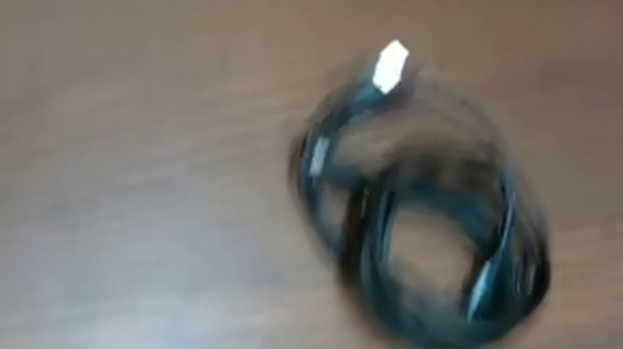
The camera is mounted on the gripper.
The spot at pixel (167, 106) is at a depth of 38.0 centimetres.
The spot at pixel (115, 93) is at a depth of 37.2 centimetres.
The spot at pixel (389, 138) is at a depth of 42.6 centimetres.
